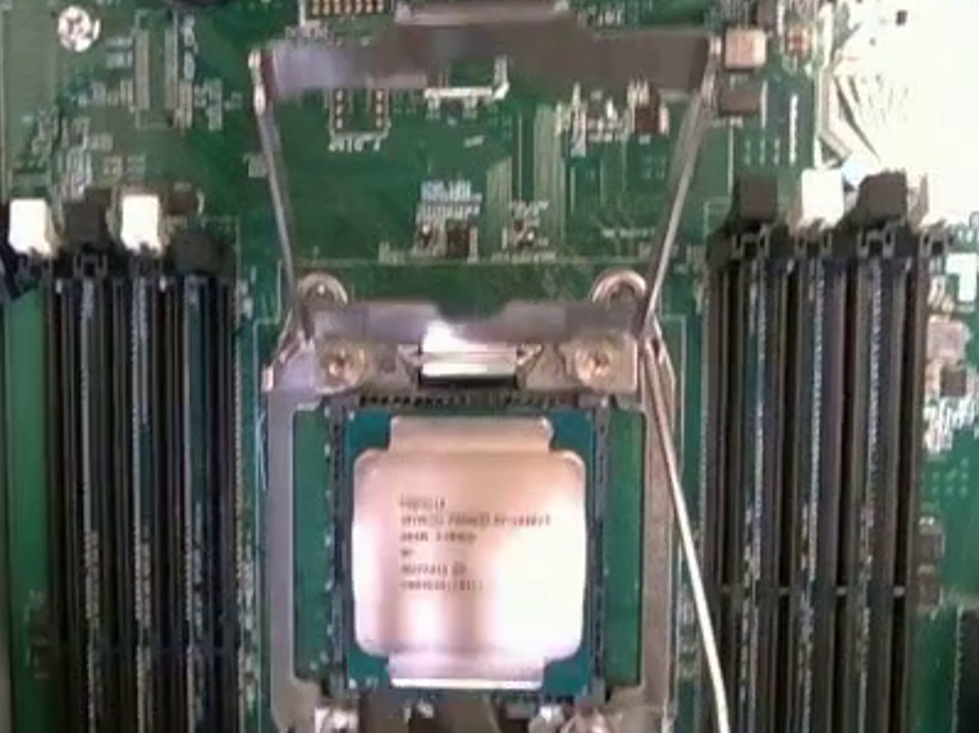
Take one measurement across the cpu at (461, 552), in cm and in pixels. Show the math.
True size ≈ 4.3 cm
Opposite edges: (350, 552), (586, 552)
Size in pixels = 586 - 350 = 236 px
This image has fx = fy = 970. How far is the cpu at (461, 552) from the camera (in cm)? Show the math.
Distance from the camera = focal length * true size / size in pixels = 970 * 4.3 / 236 = 17.7 cm
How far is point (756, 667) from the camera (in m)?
0.178
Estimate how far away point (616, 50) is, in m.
0.124
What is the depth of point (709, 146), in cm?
17.5
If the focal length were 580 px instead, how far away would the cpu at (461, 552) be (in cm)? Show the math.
Distance from the camera = focal length * true size / size in pixels = 580 * 4.3 / 236 = 10.6 cm
